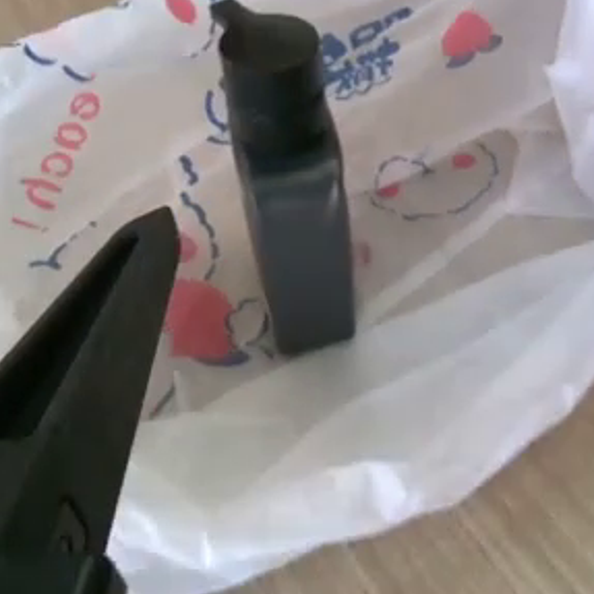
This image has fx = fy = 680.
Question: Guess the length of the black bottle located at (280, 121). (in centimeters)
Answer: 13.3cm

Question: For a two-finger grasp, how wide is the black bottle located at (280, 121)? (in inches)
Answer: 1.3in

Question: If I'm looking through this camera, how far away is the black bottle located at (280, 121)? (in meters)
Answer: 0.220m

